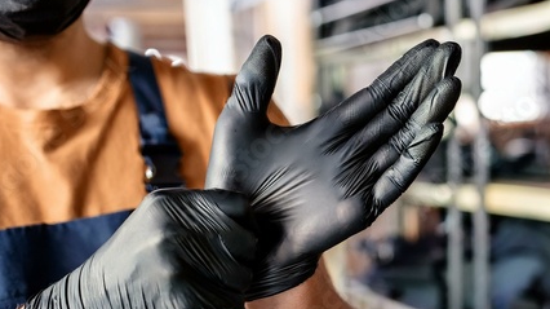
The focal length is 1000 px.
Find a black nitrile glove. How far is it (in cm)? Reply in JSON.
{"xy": [327, 155], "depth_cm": 67.8}
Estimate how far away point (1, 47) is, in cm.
76.4
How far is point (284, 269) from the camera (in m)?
0.695
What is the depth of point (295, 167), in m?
0.679
